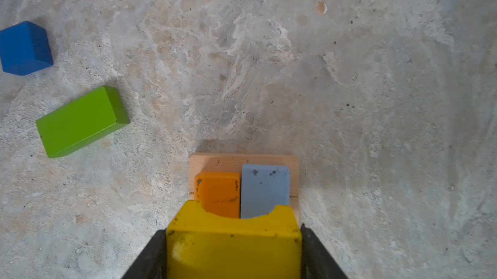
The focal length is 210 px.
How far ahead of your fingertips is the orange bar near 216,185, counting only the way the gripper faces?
4.0 centimetres
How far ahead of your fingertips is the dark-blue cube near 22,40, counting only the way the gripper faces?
11.1 centimetres
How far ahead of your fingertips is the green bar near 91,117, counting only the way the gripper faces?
7.9 centimetres
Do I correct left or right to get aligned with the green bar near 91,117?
left
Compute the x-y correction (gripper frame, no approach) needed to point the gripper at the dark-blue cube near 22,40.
left 16.0 centimetres and up 6.5 centimetres
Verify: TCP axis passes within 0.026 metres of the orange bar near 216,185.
yes
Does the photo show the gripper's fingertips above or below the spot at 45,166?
below
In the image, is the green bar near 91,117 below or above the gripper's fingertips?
above
